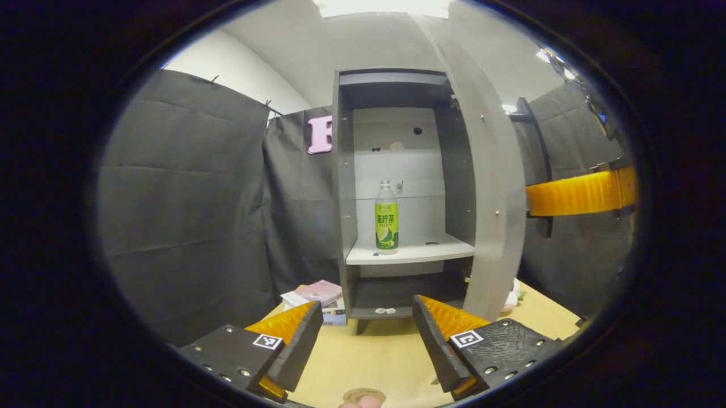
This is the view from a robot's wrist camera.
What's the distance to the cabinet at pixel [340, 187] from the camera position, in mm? 449
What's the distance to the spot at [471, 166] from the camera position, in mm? 437
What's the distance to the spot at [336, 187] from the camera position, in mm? 435
